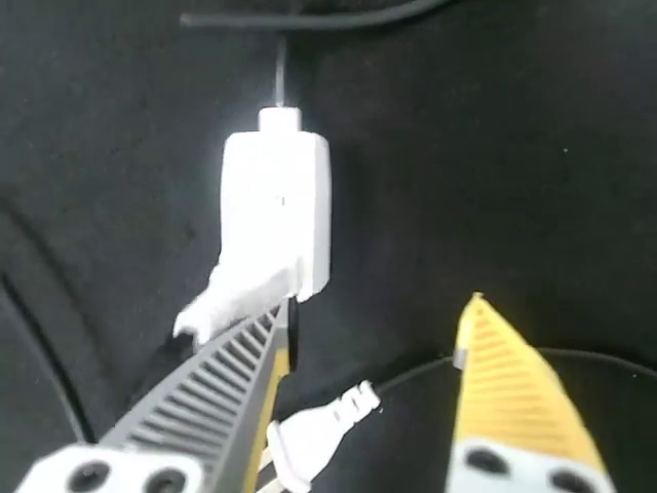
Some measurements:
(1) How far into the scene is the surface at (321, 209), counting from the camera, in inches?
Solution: 5.5 in
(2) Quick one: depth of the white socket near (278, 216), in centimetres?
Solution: 13.7 cm
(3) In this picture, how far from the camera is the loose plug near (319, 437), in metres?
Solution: 0.155 m
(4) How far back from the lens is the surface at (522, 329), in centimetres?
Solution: 15.7 cm
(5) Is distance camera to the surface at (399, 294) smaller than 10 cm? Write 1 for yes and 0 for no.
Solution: 0
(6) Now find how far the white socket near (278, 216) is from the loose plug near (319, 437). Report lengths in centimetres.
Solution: 7.5 cm
